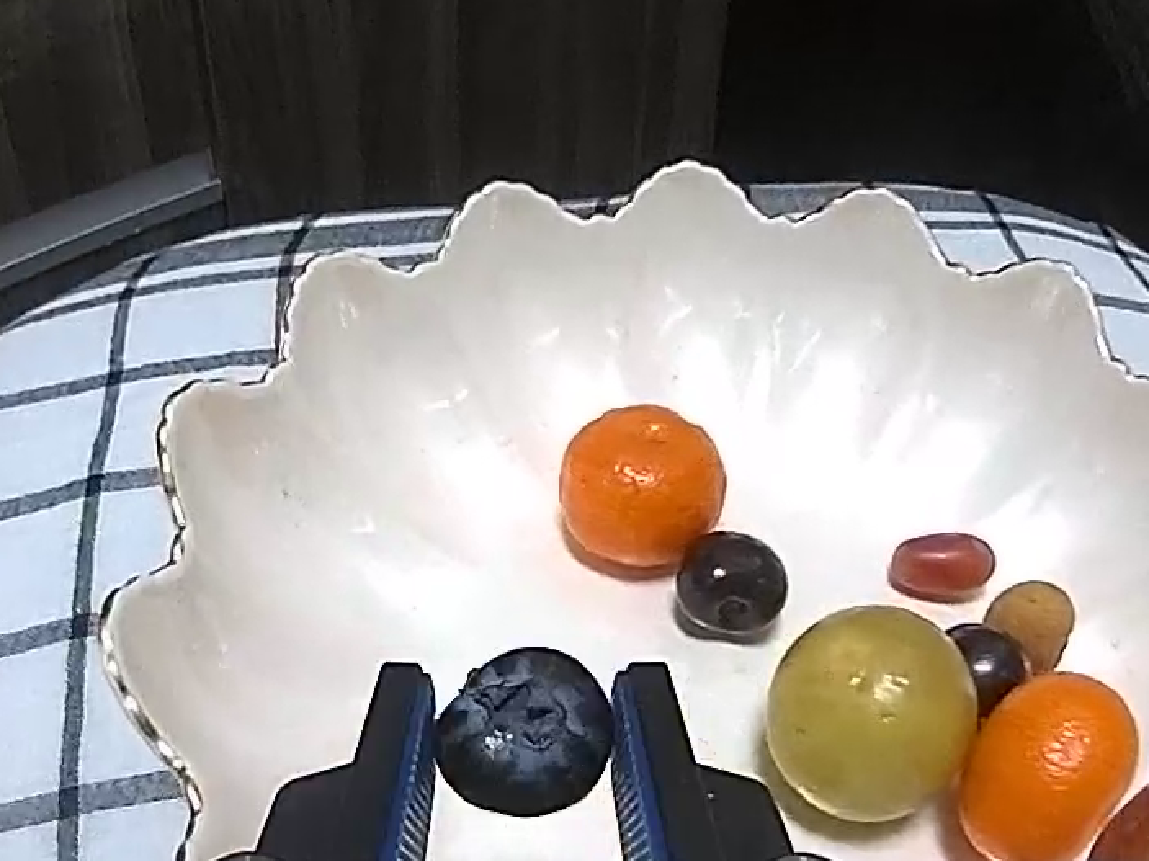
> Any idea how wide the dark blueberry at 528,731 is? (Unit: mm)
20 mm
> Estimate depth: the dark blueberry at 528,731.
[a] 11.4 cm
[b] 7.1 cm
a
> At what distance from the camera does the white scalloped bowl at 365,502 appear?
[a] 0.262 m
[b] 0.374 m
a
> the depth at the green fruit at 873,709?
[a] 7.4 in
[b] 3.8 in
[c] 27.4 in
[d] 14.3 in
a
